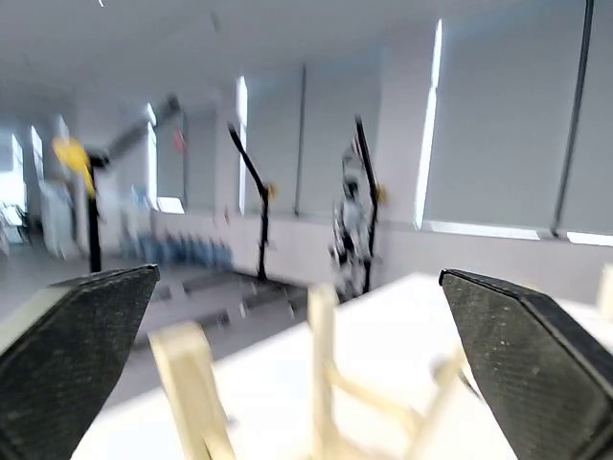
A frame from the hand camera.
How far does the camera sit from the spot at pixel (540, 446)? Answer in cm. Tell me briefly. That's 5.6cm.
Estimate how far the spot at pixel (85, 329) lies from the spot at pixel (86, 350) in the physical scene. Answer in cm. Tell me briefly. About 0.5cm apart.
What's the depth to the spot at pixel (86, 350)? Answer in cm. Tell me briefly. About 6.5cm from the camera.
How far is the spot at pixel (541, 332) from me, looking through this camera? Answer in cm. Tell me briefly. 5.8cm or so.
